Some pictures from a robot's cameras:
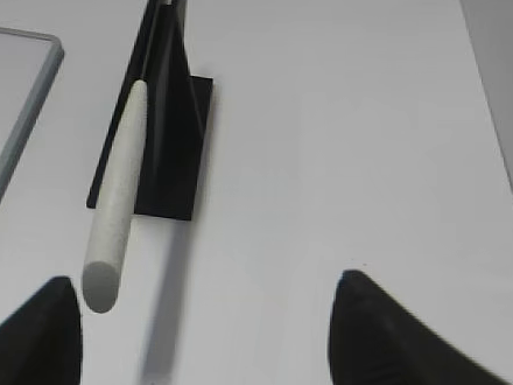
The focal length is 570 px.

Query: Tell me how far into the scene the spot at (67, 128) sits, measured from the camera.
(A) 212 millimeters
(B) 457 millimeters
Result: (B) 457 millimeters
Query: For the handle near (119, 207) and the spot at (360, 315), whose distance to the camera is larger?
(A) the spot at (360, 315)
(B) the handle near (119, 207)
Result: (B) the handle near (119, 207)
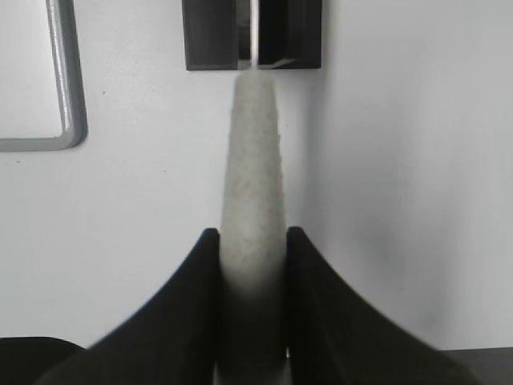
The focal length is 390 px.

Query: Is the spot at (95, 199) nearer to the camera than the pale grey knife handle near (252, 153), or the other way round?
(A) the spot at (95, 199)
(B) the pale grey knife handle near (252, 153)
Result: (B) the pale grey knife handle near (252, 153)
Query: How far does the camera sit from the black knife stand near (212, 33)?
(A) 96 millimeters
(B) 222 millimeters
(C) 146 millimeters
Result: (B) 222 millimeters
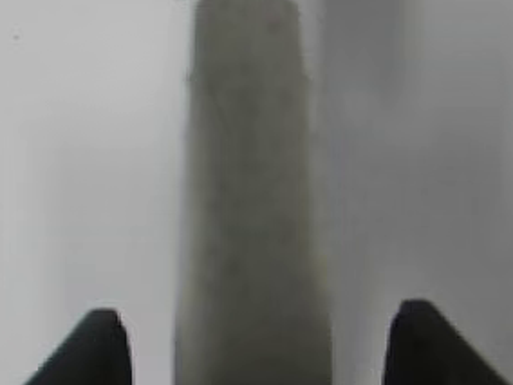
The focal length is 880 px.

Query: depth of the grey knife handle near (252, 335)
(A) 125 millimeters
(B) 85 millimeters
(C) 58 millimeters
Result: (B) 85 millimeters
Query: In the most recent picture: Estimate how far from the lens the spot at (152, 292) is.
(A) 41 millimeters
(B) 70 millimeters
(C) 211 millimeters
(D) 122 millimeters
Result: (C) 211 millimeters
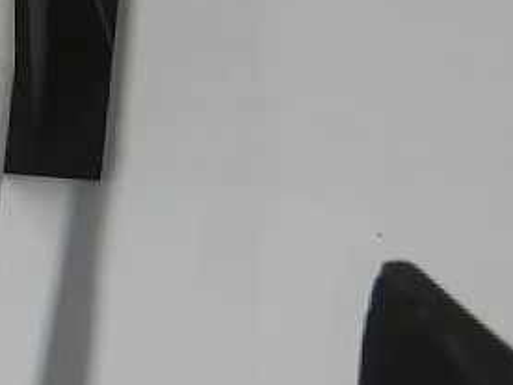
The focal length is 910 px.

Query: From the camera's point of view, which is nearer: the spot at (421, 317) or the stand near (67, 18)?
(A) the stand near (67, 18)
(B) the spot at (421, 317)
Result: (B) the spot at (421, 317)
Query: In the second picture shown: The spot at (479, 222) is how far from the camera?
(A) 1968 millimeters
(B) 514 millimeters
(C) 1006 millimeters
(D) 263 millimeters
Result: (D) 263 millimeters
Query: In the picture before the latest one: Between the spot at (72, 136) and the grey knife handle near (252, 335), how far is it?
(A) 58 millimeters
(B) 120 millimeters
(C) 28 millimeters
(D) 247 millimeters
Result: (B) 120 millimeters
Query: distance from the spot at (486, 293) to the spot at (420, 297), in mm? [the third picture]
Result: 17 millimeters
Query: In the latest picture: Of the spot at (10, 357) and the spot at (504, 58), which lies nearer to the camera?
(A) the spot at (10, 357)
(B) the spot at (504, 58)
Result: (A) the spot at (10, 357)
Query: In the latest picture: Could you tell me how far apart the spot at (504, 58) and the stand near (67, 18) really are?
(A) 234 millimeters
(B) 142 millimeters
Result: (A) 234 millimeters
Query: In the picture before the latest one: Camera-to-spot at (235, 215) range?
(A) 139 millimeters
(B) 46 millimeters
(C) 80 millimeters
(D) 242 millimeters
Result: (C) 80 millimeters
